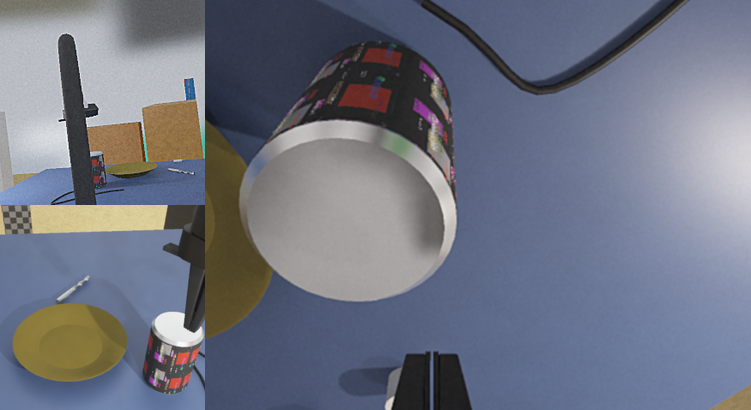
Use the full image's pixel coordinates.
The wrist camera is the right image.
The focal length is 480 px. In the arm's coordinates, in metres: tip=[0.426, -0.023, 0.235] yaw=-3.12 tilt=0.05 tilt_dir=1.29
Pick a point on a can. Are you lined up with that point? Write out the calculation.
Can: pixel (358, 178)
Going straight down, the gripper lands at: (436, 159)
Offset right in the picture ≈ -0.024 m
Offset up in the picture ≈ 0.049 m (measured parallel to the ground, though from here the point appears below the landing spot)
Picture right, in the arm's axes = (cos(yaw), sin(yaw)) = (cos(-3.12), sin(-3.12)) = (-1.000, -0.022)
Picture up, in the arm's axes = (-sin(yaw), cos(yaw)) = (0.022, -1.000)
Move = offset right · picture right + offset up · picture up = -0.024 · (-1.000, -0.022) + 0.049 · (0.022, -1.000) = (0.025, -0.048) m
New position = tip + move = (0.426, -0.023) + (0.025, -0.048) = (0.451, -0.071) m
Length of the move = √(0.025² + (-0.048)²) = 0.054 m
Lined up (within 0.02 m)? 0.054 ≥ 0.02, so no
